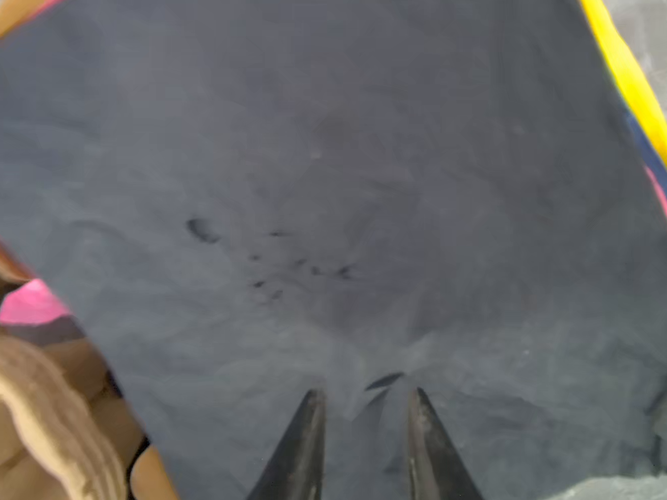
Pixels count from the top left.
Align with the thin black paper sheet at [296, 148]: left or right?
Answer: Left.
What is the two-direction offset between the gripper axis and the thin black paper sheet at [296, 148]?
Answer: 1.0 in to the left / 2.1 in up.
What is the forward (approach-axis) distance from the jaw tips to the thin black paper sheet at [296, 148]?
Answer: About 2.2 in.
